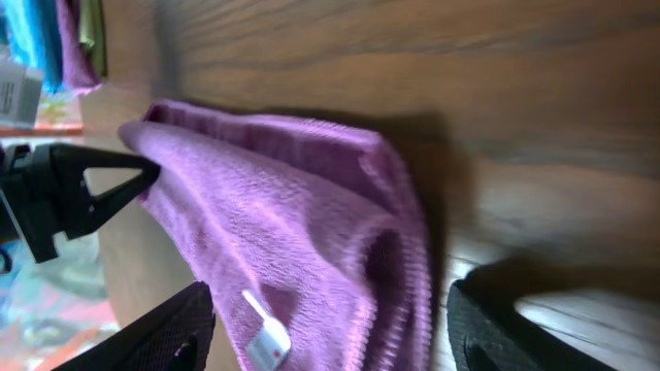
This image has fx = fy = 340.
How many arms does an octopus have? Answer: Eight
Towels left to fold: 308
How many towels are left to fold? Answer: 308 towels
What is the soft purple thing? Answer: A cloth
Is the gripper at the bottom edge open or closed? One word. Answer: Open
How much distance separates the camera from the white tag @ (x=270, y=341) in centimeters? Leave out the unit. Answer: 14.1
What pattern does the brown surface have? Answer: Wood grain
